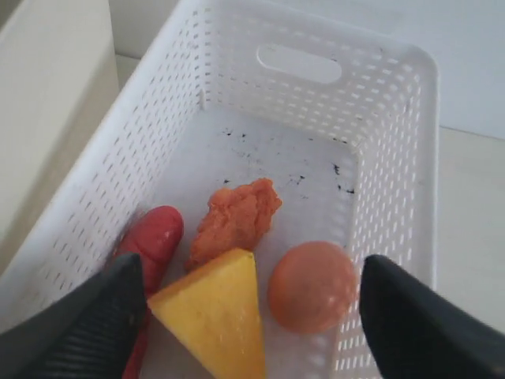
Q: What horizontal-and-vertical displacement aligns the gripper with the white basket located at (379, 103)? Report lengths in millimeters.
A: Right 80 mm, then up 30 mm.
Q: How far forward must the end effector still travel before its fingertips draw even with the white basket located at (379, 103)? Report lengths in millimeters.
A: 141 mm.
